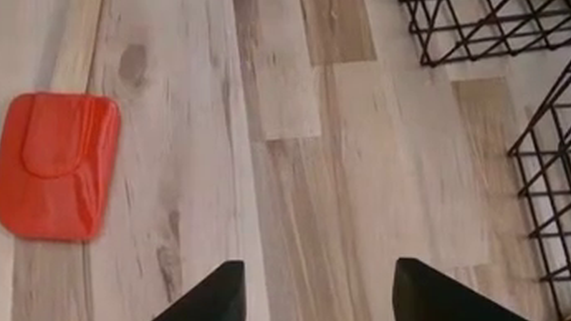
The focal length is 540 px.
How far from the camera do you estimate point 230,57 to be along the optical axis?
0.340 m

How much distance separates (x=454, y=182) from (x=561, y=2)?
0.166 metres

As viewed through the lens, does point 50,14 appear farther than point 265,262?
Yes

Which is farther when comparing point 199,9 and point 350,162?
point 199,9

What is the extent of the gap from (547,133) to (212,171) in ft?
0.681

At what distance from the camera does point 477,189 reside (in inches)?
12.52

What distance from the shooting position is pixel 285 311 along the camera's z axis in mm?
280

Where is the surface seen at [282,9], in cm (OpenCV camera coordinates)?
(-0.2, -9.9, 35.9)

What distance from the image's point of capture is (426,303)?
0.086 metres

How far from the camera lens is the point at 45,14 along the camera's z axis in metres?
0.341

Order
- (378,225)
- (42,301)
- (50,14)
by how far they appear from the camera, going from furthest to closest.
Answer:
1. (50,14)
2. (378,225)
3. (42,301)

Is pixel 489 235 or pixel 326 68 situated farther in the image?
pixel 326 68

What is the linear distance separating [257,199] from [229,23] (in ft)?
0.396

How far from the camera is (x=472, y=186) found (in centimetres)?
31.8

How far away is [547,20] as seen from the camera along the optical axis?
1.223 ft

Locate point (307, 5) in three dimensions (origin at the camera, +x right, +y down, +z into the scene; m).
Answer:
(0.014, -0.102, 0.361)

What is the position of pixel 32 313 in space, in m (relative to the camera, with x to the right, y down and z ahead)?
(-0.130, 0.079, 0.269)

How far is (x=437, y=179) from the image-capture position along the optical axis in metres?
0.319

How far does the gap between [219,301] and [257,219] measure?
21.7 cm

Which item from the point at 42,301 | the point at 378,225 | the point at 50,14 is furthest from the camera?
the point at 50,14

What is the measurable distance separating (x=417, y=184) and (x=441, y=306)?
0.240 metres

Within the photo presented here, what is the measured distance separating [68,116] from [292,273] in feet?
0.499

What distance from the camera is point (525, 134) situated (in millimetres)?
311
